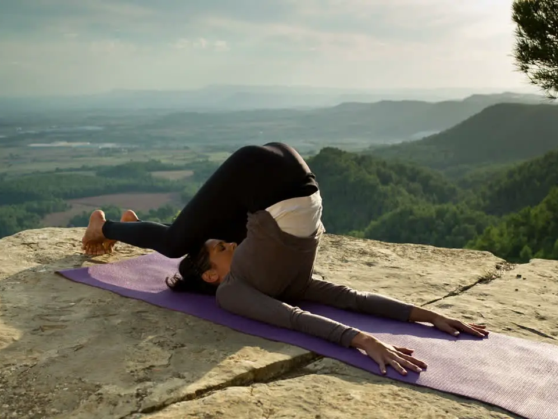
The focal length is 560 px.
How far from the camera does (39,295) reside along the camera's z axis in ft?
11.0

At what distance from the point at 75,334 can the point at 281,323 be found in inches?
38.9

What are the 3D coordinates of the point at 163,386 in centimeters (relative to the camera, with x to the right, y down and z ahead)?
(-45, 69, 220)

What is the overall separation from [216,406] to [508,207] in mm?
25605

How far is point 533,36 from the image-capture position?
262 inches

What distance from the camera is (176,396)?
212cm

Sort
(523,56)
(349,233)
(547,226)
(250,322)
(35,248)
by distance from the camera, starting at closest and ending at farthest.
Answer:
(250,322) → (35,248) → (523,56) → (547,226) → (349,233)

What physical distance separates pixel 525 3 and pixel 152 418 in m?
6.60

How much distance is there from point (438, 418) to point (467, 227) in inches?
832

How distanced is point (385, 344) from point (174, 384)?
912 mm

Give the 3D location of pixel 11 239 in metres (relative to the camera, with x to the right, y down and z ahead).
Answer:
(-2.16, 0.24, 4.61)

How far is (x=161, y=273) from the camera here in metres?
3.83

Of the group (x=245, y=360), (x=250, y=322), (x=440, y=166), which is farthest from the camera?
(x=440, y=166)

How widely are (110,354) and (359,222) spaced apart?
101 feet

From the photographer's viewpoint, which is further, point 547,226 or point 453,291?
point 547,226

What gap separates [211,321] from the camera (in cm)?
291

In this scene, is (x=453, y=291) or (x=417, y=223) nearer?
(x=453, y=291)

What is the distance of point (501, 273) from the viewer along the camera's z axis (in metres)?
4.19

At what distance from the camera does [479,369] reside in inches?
95.1

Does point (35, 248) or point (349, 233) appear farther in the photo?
point (349, 233)

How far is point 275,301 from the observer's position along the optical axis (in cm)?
281

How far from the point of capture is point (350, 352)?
2.54 m

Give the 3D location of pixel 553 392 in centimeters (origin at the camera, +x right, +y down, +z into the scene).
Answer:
(111, 74, 225)
